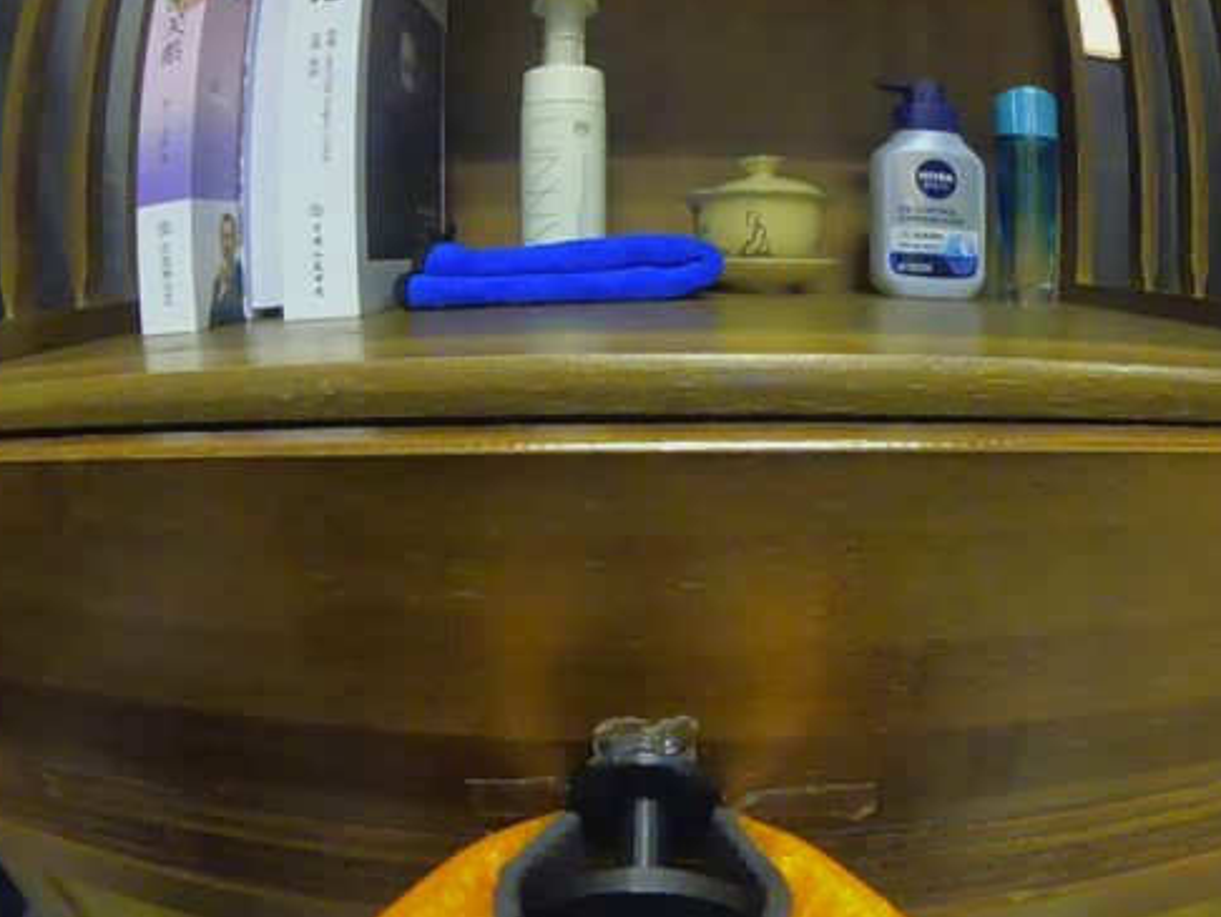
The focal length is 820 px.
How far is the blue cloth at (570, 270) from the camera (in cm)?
34.7
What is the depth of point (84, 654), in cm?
15.2
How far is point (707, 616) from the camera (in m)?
0.146
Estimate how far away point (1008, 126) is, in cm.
36.7
